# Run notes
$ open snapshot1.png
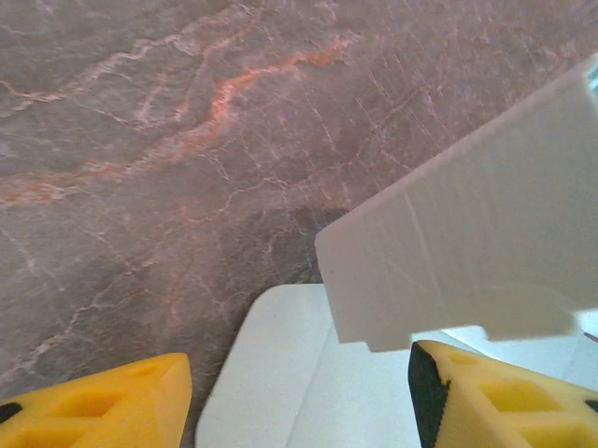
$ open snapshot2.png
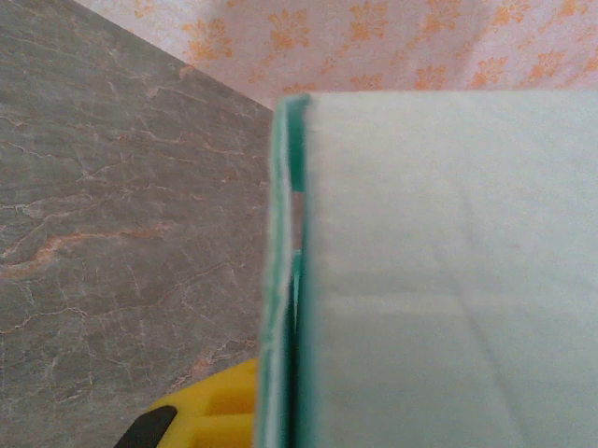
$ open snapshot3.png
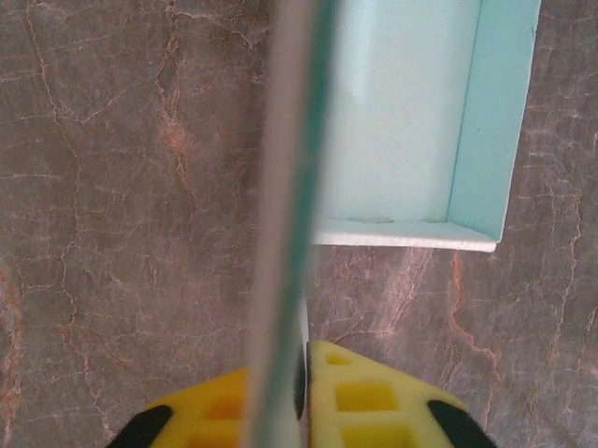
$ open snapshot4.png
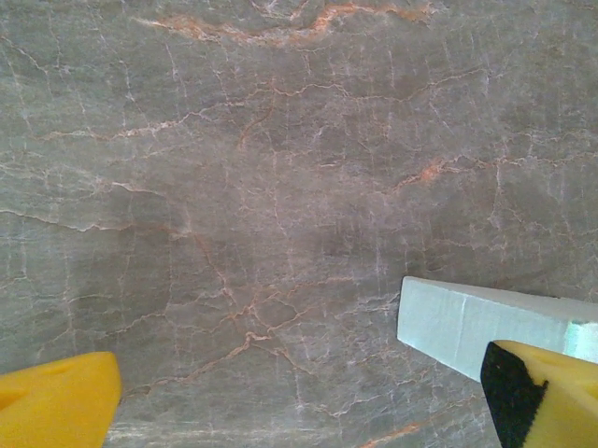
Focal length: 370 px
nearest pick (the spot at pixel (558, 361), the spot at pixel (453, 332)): spot at pixel (558, 361)
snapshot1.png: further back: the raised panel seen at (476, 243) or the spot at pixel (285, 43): spot at pixel (285, 43)
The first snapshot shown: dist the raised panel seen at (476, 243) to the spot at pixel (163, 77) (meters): 0.13
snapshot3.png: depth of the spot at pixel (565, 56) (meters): 0.22
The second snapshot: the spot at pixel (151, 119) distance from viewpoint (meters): 0.33
